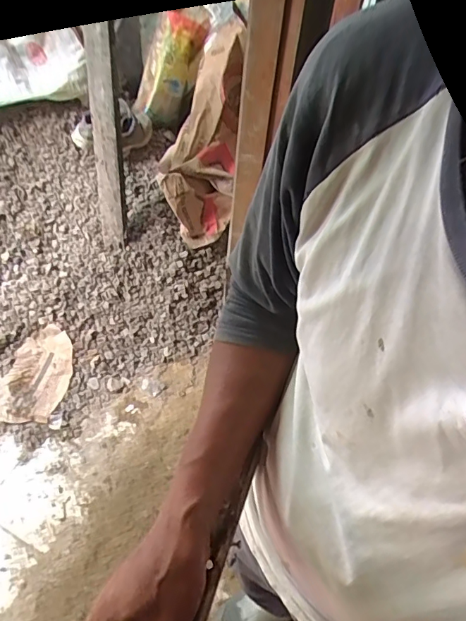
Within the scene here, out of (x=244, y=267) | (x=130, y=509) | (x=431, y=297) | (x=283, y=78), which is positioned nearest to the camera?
(x=431, y=297)

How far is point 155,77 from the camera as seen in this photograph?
67.62 inches

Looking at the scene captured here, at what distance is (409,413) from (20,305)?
5.317 ft

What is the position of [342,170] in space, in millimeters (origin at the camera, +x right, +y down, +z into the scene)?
(63, -80, 269)

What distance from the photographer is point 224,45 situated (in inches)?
62.85

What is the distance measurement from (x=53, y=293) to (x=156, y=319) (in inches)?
14.68

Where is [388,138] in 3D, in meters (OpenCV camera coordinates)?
(0.082, -0.091, 0.248)

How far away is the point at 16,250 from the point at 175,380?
2.435ft

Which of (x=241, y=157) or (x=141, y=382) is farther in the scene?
(x=141, y=382)

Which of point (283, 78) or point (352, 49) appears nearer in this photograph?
point (352, 49)

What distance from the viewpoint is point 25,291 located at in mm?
1655

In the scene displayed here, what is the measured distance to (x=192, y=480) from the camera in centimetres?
38.3

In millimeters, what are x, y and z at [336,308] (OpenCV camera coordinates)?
(64, -1, 288)

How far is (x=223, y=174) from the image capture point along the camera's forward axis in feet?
5.45

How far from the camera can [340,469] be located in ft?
1.14

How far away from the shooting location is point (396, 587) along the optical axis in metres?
0.33

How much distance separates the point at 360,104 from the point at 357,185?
42 mm

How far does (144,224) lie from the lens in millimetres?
1640

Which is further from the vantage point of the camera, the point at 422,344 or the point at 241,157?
the point at 241,157

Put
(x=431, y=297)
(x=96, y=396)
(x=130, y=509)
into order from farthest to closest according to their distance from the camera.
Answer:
(x=96, y=396)
(x=130, y=509)
(x=431, y=297)

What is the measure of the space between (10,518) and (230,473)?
1198 millimetres

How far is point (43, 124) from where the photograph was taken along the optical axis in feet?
5.25

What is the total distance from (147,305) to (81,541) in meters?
0.75
